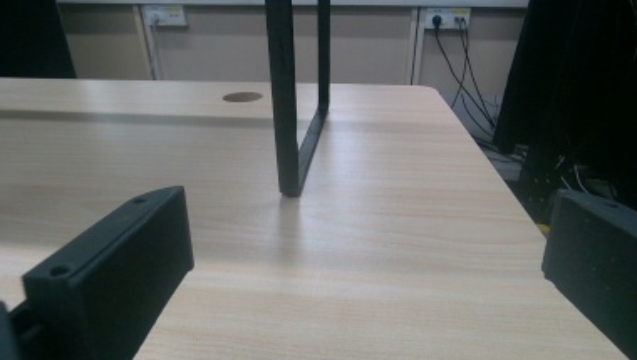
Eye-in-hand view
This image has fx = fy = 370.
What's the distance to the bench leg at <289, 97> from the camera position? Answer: about 20.6 centimeters
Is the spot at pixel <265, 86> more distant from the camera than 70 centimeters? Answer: no
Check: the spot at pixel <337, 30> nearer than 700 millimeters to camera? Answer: no
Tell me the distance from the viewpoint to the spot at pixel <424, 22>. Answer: about 147.5 centimeters
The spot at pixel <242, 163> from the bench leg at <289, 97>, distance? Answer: about 10.7 centimeters
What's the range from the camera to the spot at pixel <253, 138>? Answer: about 34.7 centimeters
